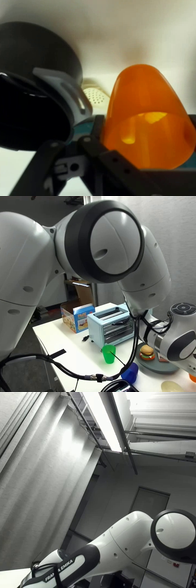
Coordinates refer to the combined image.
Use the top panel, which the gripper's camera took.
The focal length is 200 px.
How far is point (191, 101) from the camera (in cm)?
27.5
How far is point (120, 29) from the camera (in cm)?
20.2
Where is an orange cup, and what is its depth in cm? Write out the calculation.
Pixel: (140, 89)
Edge pixels: (107, 109), (193, 127)
Apparent size = √((193 − 107)² + (127 − 109)²) = 88 px
Actual size ≈ 6.2 cm
Depth = focal length × actual size / apparent size = 200 × 6.2 / 88 = 14.1 cm
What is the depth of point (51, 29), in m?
0.20
